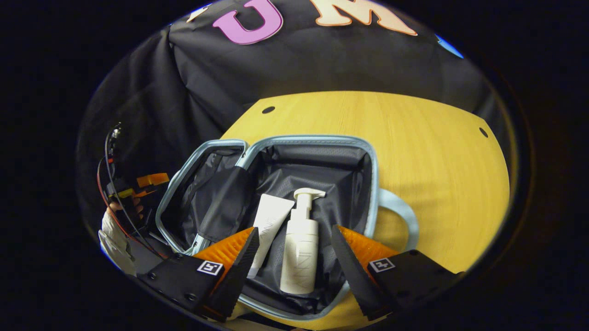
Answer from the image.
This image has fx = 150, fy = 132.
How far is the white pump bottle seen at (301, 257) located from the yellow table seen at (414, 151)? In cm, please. It's about 31.4cm.
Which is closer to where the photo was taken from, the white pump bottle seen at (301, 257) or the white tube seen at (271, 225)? The white pump bottle is in front.
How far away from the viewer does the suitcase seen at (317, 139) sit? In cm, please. It's 23.3cm away.
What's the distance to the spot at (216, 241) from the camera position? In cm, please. Estimated at 17.4cm.
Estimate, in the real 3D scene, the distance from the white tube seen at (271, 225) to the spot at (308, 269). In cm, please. I get 9.5cm.
